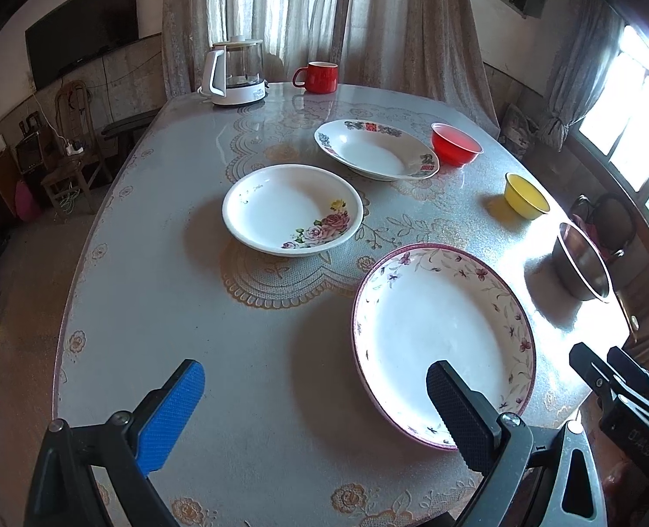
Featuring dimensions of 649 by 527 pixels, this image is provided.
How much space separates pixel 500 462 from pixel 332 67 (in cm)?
77.2

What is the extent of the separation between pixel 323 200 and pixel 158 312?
0.738 feet

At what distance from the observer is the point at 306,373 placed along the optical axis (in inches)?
7.95

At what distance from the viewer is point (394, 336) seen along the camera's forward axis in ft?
0.740

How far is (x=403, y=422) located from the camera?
168 mm

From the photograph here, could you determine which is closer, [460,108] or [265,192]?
[265,192]

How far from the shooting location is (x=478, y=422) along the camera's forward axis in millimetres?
62

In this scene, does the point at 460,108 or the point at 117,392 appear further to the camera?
the point at 460,108

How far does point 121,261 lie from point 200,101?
1.764 feet

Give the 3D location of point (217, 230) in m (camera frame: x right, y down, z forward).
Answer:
(-0.121, -0.039, 0.284)

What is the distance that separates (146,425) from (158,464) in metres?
0.015

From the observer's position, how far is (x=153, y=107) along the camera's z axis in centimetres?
139.1

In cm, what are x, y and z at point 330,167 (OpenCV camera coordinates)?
(0.9, -14.3, 38.4)

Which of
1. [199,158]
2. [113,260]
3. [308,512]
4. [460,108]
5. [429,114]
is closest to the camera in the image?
[308,512]

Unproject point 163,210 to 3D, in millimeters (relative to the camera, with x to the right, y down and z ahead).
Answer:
(-208, -73, 297)

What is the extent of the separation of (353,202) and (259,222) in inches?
4.26

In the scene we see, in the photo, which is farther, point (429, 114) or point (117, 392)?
point (429, 114)

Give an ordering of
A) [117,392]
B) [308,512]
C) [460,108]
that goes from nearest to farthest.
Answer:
[308,512] < [117,392] < [460,108]

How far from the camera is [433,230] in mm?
327

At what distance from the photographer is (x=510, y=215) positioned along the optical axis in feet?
1.290

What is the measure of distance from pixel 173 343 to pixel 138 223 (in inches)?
7.05

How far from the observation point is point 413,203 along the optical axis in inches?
14.06

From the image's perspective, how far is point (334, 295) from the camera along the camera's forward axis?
25.0 centimetres
